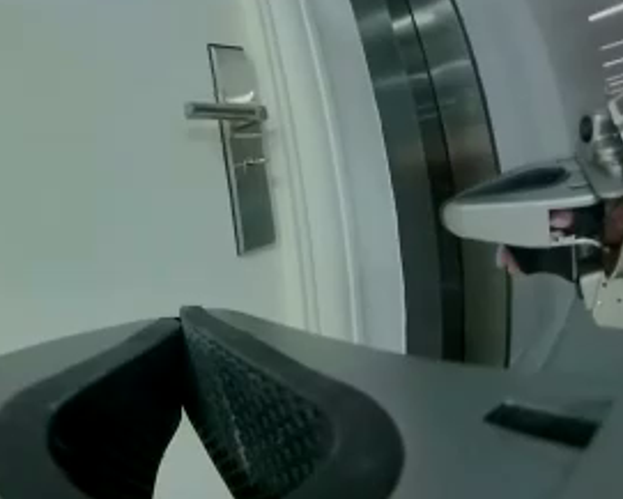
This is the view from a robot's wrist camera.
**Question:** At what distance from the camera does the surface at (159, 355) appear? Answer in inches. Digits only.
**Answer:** 3.6

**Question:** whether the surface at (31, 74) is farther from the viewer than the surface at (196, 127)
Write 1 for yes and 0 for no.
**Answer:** 0

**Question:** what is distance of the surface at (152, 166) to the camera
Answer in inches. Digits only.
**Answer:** 16.1

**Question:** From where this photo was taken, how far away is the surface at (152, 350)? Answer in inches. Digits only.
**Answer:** 3.5

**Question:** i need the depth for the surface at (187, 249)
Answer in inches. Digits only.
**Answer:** 17.9

